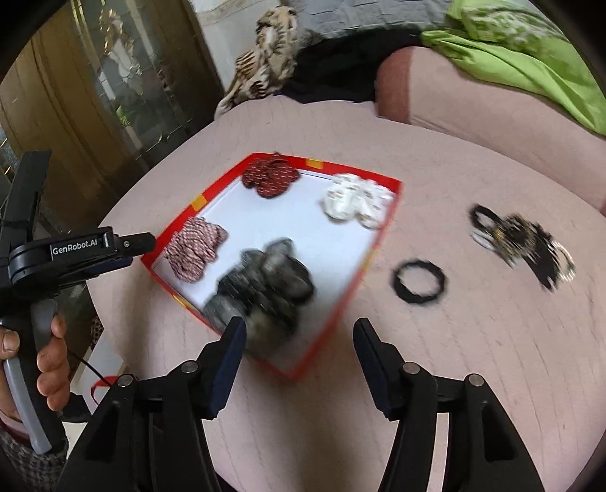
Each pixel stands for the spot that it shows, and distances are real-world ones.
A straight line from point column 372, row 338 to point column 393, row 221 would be 8.3 inches long.
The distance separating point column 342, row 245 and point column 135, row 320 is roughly 11.3 inches.
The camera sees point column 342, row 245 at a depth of 9.9 inches.
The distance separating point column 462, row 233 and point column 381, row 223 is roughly 4.5 inches.
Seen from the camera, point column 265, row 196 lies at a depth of 12.8 inches.
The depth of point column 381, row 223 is 9.5 inches.
